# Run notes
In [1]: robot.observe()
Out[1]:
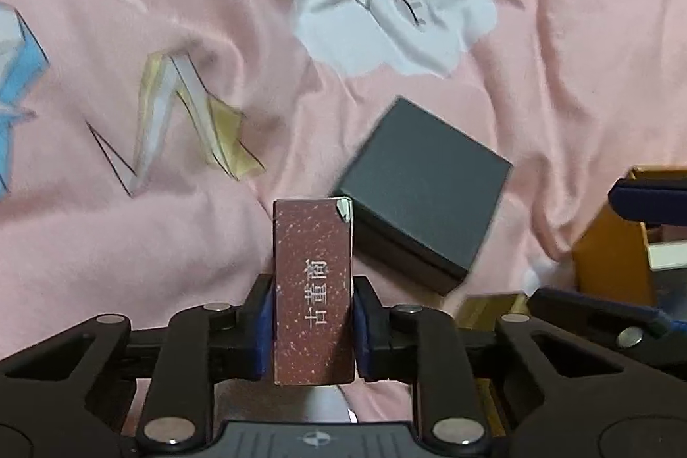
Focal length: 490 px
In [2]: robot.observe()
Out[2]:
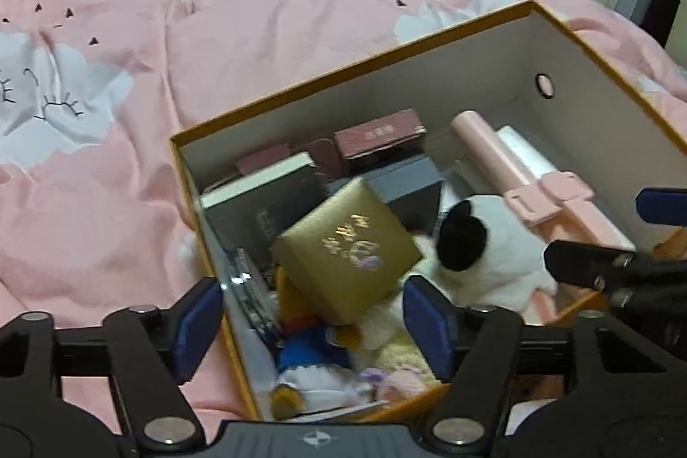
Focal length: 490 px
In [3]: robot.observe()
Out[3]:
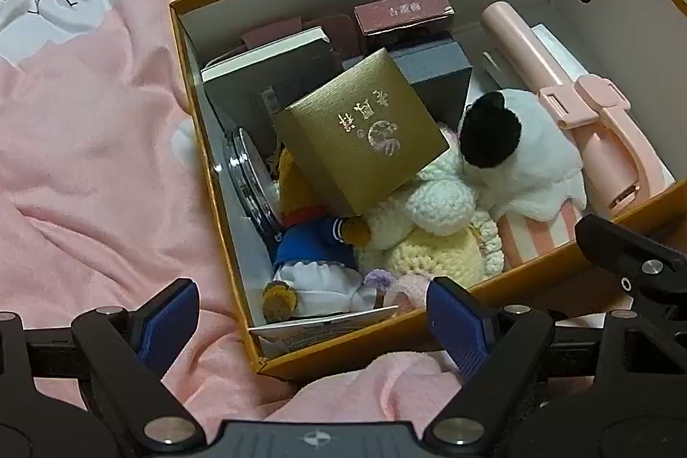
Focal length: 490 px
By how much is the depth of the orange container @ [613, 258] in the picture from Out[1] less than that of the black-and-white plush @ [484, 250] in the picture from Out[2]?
4.4 centimetres
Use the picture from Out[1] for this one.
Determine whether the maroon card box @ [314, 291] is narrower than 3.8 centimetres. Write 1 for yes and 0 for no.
1
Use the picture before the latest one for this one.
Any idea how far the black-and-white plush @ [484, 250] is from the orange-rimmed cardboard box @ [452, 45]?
around 16.4 centimetres
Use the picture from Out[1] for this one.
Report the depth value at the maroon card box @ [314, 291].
around 13.3 centimetres
